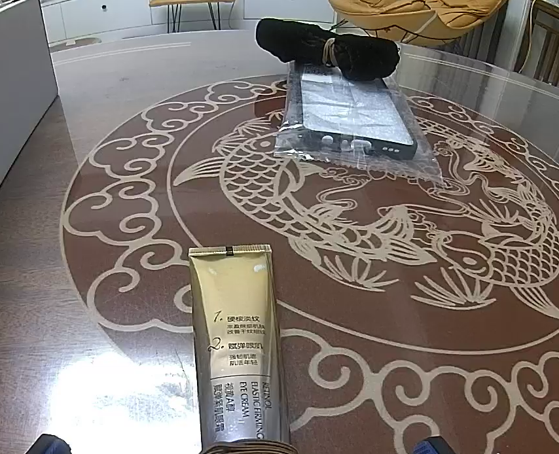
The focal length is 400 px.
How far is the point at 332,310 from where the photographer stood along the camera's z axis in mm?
112

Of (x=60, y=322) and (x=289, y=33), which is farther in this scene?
(x=289, y=33)

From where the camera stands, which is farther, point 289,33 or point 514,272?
point 289,33

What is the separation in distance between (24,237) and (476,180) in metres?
0.199

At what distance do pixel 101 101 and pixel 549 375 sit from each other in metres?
0.261

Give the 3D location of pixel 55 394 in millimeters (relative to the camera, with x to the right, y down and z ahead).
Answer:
(-57, 40, 84)

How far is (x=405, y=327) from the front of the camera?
109 mm

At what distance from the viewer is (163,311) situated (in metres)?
0.107

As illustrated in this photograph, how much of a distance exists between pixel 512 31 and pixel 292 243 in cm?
240.4

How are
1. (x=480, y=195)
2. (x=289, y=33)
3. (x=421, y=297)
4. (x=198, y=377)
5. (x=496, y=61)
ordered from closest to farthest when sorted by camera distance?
1. (x=198, y=377)
2. (x=421, y=297)
3. (x=480, y=195)
4. (x=289, y=33)
5. (x=496, y=61)

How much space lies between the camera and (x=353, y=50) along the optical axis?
232mm

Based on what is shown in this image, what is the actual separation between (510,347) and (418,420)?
44 millimetres

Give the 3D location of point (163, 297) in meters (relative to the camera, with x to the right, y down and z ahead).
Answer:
(-0.033, 0.020, 0.111)

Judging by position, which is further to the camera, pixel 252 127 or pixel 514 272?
pixel 252 127

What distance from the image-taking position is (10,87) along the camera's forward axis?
165mm

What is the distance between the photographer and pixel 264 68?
0.905ft

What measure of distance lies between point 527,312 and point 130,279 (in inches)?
5.21

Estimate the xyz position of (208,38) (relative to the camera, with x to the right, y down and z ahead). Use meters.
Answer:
(-0.061, -0.181, 0.348)

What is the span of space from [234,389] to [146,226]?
0.074 m

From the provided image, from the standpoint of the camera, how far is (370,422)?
0.086 metres

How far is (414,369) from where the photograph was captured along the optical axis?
3.89 inches

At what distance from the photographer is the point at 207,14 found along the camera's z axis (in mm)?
2244

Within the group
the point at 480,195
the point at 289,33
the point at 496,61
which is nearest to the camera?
the point at 480,195
